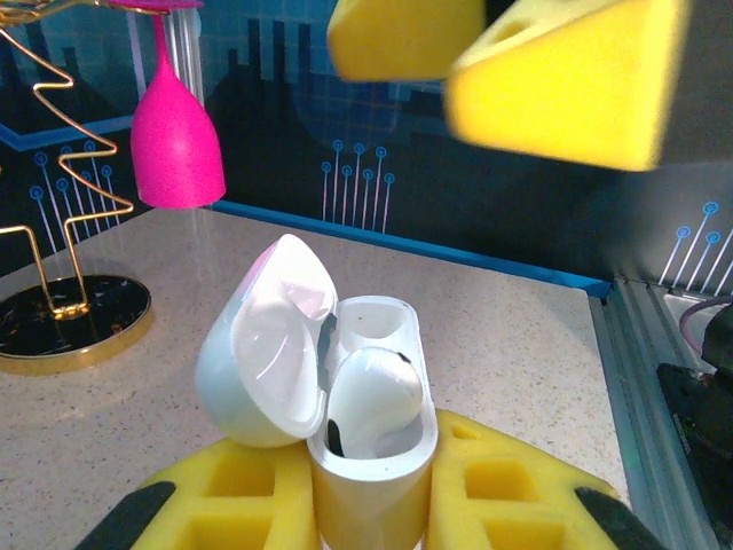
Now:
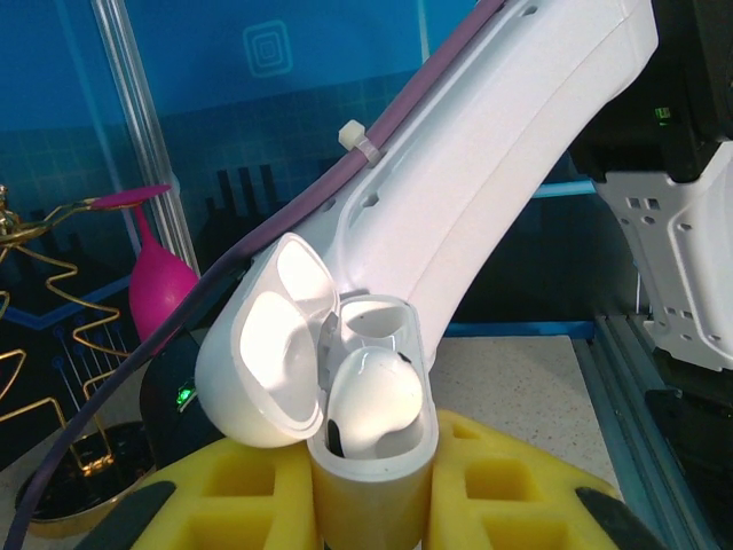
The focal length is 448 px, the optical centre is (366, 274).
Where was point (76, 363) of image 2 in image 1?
[57, 199]
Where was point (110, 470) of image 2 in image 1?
[83, 319]
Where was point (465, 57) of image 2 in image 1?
out of view
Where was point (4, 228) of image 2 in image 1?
out of view
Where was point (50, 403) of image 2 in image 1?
[25, 233]
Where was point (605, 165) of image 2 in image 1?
out of view
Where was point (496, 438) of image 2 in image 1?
on the gripper
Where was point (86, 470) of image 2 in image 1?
[57, 313]
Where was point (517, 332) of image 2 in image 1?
[530, 275]
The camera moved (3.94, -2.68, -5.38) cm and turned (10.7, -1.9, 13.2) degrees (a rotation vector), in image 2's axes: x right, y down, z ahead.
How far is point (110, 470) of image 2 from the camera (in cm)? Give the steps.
Same point in image 1: (83, 319)
Lens distortion: small
With the camera's turn undone = (83, 319) rotated by (-10.7, 1.9, -13.2) degrees = (118, 469)
Disparity in x = 118 − 110 = 8 px, too small to triangulate
Depth ≈ 49.1 cm
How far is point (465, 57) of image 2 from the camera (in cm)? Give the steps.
Same point in image 1: out of view, so can't triangulate
Depth ≈ 15.7 cm
